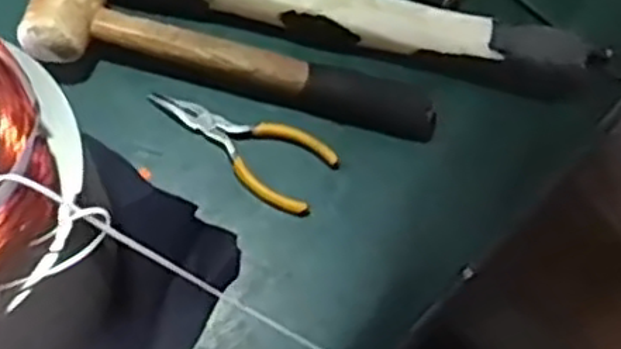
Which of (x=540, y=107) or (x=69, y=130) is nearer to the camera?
(x=69, y=130)

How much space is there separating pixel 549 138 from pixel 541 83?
3.5 cm

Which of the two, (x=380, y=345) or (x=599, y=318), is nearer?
(x=380, y=345)

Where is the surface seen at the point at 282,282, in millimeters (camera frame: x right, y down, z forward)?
(-17, 63, 489)

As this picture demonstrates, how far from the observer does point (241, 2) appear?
0.534 m

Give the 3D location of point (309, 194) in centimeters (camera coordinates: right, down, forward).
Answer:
(-0.1, 1.2, 50.9)

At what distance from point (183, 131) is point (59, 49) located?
9.2 centimetres

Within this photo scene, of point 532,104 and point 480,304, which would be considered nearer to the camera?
point 532,104

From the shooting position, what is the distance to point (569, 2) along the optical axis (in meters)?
0.577

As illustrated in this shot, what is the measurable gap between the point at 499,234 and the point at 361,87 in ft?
0.403

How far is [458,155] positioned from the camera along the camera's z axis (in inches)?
20.43

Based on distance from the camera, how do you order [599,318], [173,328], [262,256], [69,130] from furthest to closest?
1. [599,318]
2. [262,256]
3. [173,328]
4. [69,130]

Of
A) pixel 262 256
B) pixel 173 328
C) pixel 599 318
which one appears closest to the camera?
pixel 173 328

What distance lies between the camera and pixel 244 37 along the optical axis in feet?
1.787

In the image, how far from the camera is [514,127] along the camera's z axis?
0.518 metres

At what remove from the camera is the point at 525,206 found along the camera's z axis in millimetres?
518

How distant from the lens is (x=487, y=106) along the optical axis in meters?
0.524

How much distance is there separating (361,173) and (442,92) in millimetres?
74

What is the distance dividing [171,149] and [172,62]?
0.056 metres

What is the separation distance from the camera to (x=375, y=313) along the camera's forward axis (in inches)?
19.24

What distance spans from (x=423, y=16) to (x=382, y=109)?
0.066 m

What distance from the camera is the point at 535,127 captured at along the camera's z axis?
519 mm

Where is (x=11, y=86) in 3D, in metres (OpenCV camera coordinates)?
(-0.121, -0.036, 0.328)
